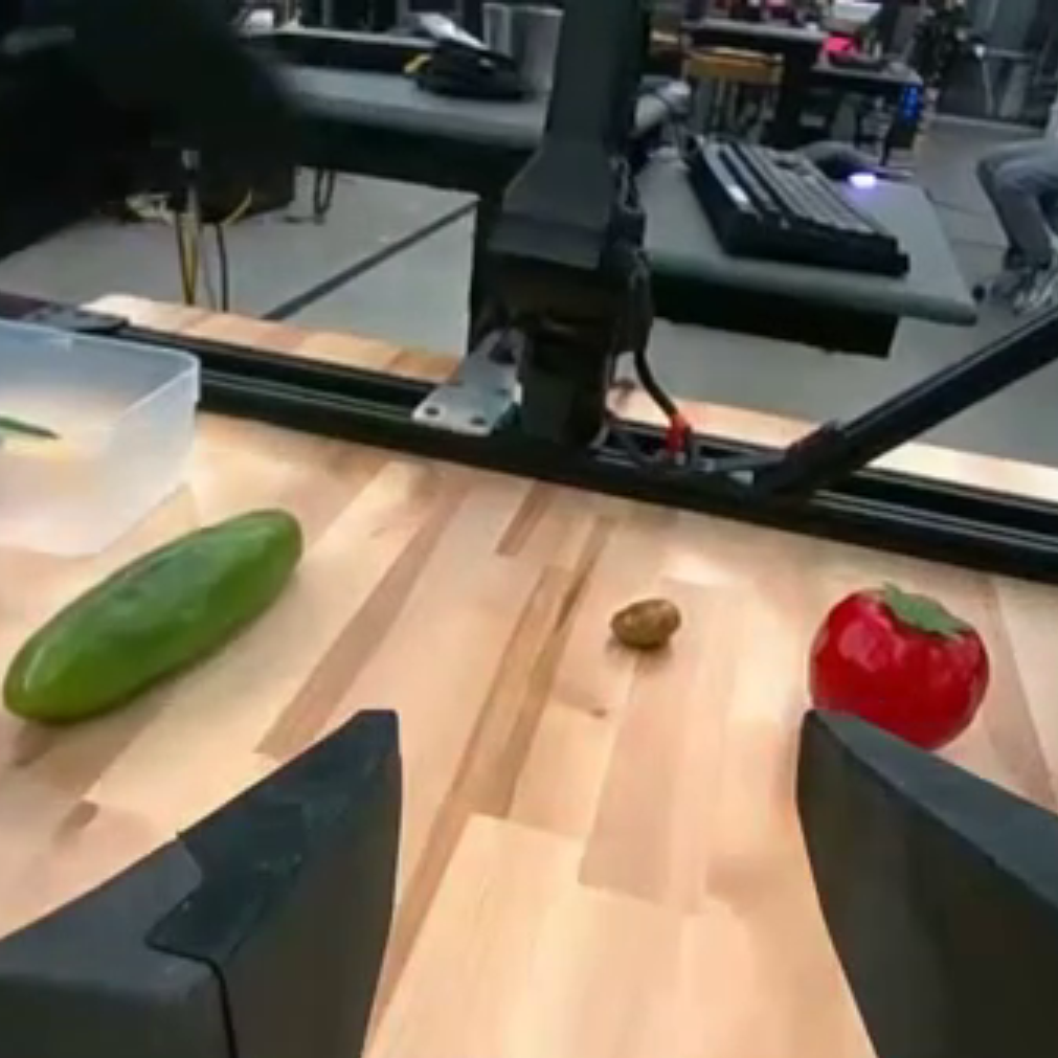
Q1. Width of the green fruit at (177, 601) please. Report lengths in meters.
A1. I'd put it at 0.046 m.

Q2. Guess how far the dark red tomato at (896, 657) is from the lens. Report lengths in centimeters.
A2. Around 39.0 cm.

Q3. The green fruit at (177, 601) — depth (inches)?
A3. It's roughly 16.2 in from the lens.

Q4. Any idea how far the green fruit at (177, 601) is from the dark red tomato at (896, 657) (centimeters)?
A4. About 28.5 cm apart.

